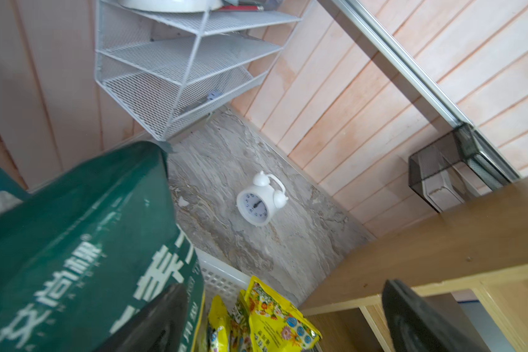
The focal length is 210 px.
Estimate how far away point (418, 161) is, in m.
0.463
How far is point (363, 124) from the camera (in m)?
0.548
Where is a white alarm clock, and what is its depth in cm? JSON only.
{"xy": [260, 201], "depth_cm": 43.2}
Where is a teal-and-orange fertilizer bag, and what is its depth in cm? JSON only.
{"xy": [90, 246], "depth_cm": 10.3}
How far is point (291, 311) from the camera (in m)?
0.276
